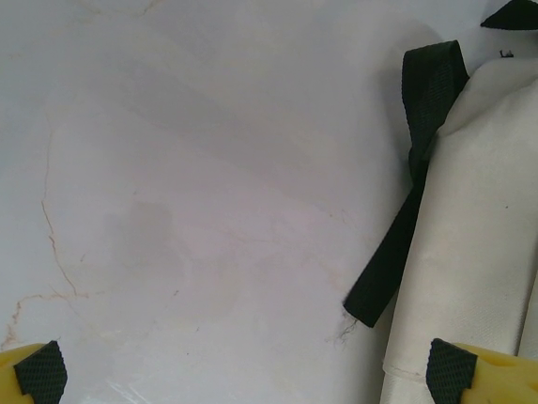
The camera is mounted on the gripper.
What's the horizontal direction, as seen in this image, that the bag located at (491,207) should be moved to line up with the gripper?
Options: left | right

left

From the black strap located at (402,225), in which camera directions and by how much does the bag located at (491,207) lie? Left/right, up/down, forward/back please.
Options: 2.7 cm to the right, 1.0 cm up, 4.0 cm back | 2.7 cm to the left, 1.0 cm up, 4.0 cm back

2.7 cm to the right, 1.0 cm up, 4.0 cm back

